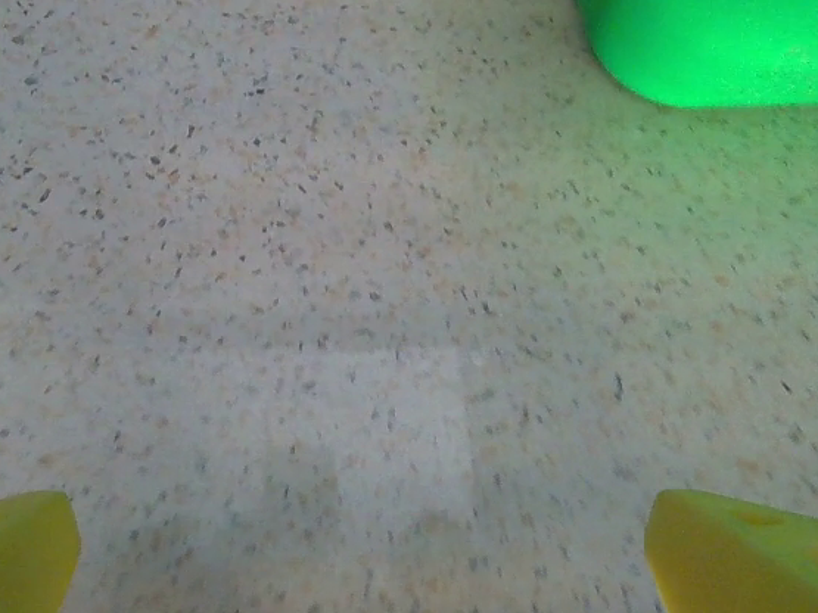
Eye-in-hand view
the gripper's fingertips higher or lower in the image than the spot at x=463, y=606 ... higher
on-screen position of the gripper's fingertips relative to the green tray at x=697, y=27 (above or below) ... below
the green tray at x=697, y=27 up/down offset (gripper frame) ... up 72 millimeters
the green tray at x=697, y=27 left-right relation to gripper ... right
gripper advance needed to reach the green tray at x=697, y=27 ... 123 millimeters
